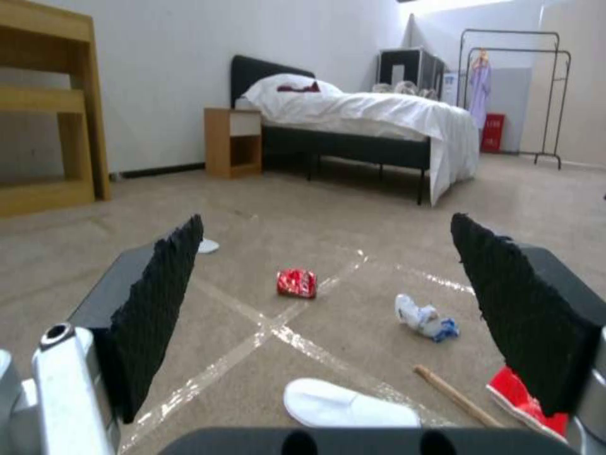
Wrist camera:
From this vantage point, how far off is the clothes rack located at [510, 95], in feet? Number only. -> 18.1
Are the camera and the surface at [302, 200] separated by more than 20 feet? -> No.
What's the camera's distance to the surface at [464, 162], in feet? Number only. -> 9.3
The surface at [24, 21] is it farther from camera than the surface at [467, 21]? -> No.
